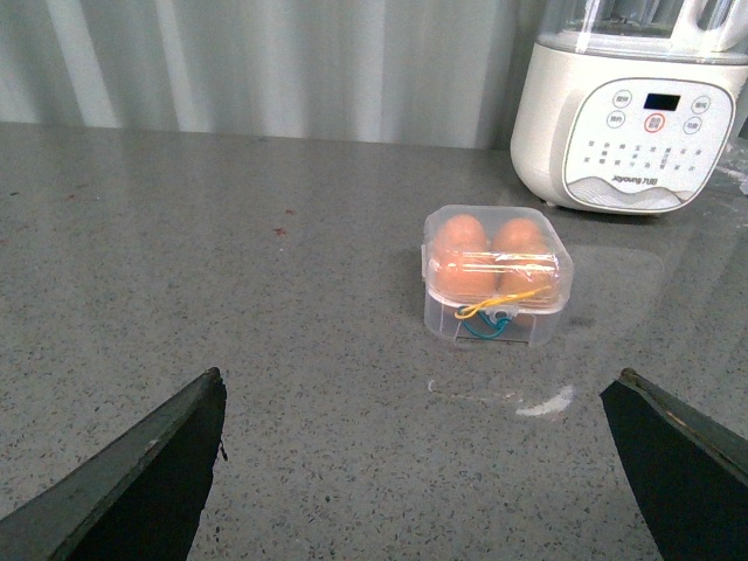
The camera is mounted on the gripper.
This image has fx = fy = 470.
Q: How far must the jaws travel forward to reach the level of the box @ (497,274)? Reply in plain English.
A: 19.5 centimetres forward.
Q: Is the box @ (497,274) leftward or rightward of the gripper? Reply in plain English.
A: Should be right.
